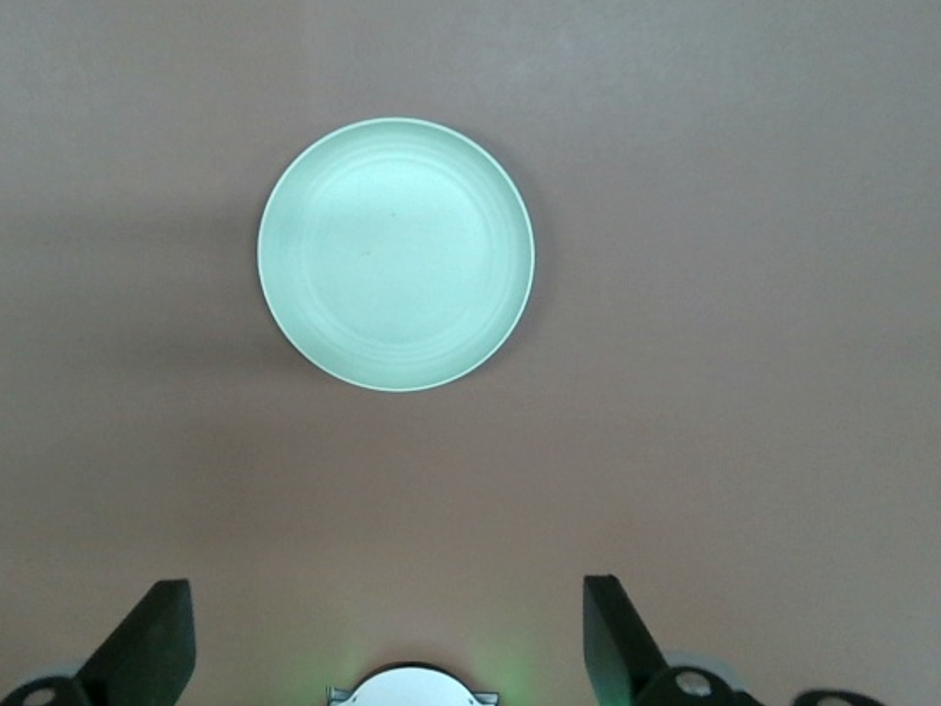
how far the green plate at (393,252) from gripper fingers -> approximately 416 millimeters
